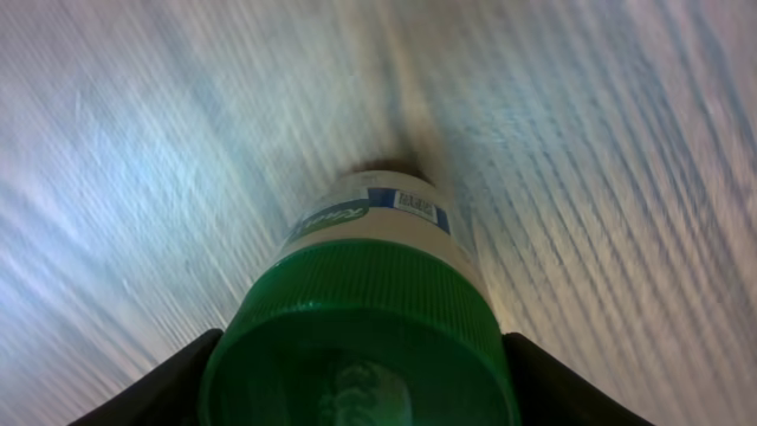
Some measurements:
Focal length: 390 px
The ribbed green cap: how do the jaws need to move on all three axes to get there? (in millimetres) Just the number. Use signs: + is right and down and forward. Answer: [-2, -30, -19]
